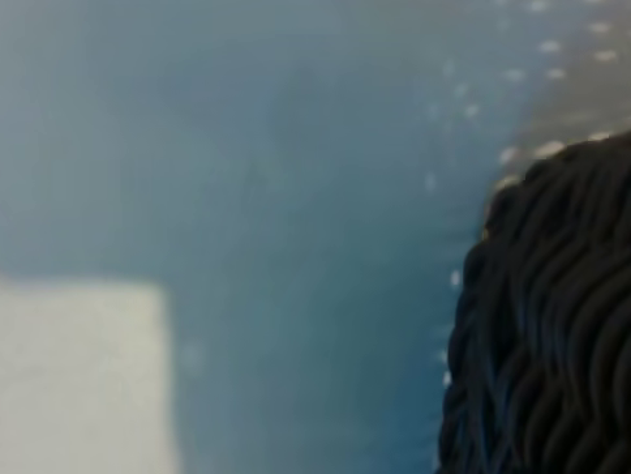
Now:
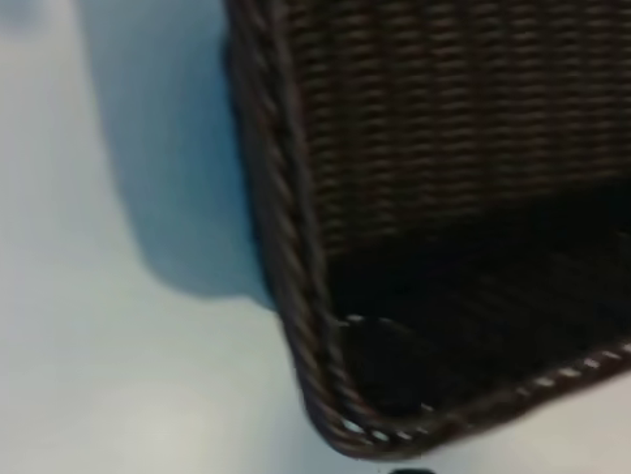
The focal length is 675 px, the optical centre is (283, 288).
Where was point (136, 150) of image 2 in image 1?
[229, 448]
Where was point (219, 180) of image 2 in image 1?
[363, 472]
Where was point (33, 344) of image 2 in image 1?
out of view
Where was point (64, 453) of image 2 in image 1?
out of view
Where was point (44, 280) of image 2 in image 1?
out of view
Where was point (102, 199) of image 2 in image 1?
out of view
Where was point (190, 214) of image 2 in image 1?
out of view
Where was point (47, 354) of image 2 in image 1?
out of view
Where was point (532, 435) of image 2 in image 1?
out of view
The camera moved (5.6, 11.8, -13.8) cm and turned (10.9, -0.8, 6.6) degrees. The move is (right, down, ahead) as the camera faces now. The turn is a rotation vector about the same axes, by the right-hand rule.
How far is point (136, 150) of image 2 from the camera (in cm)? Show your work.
Match in image 1: (229, 448)
Lens distortion: small
With the camera's turn undone = (229, 448) rotated by (-10.9, 0.8, -6.6) degrees = (263, 596)
Disparity in y = 596 − 150 = 446 px
Pixels from centre = 596 − 288 = 308 px
Depth = (focal length × move down − pixels from centre × move ahead) / disparity = (675 × 11.8 − 308 × (-13.8)) / 446 = (7965 − (-4250.4)) / 446 = 12215.4 / 446 = 27.4 cm
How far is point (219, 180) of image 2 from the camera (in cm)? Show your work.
Match in image 1: (363, 472)
Lens distortion: small
With the camera's turn undone = (363, 472) rotated by (-10.9, 0.8, -6.6) degrees = (409, 607)
Disparity in y = 607 − 180 = 427 px
Pixels from centre = 607 − 288 = 319 px
Depth = (focal length × move down − pixels from centre × move ahead) / disparity = (675 × 11.8 − 319 × (-13.8)) / 427 = (7965 − (-4402.2)) / 427 = 12367.2 / 427 = 29.0 cm
